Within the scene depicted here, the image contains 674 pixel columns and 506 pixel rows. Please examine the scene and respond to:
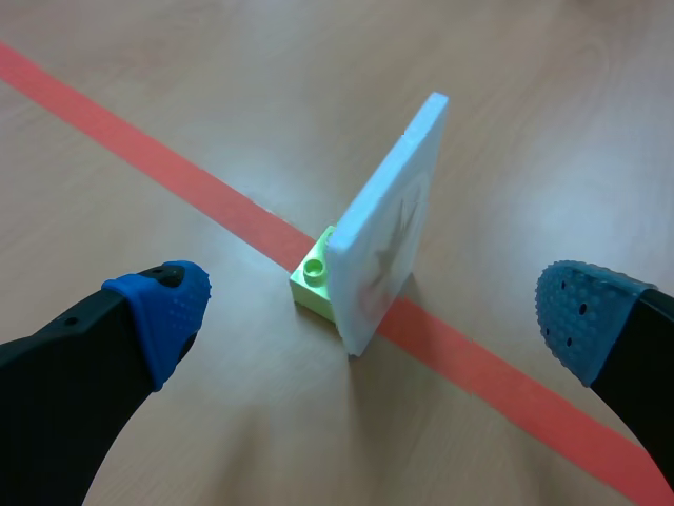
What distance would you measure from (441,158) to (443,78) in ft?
0.201

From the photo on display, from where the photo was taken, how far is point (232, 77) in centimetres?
23.6

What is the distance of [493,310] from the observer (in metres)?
0.175

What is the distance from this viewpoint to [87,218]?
7.49 inches

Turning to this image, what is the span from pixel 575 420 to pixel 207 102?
0.230 meters

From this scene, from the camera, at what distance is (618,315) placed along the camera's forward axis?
8.3 cm

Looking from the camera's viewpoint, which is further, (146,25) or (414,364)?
(146,25)

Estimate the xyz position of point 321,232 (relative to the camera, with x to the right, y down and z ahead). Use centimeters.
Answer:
(-0.9, -1.3, 19.1)

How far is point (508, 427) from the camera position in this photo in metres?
0.154

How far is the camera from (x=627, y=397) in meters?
0.085

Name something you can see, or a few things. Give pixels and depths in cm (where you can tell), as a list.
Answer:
- card (384, 237)
- small green brick (314, 283): 15.4 cm

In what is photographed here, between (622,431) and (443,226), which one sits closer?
(622,431)

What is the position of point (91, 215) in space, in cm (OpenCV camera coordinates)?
(-11.6, -2.1, 19.1)

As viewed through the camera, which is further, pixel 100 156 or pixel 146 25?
pixel 146 25

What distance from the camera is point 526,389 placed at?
0.161 meters

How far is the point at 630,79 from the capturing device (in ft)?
0.804

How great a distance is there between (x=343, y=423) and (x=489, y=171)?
141 millimetres

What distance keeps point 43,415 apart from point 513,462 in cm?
14.6
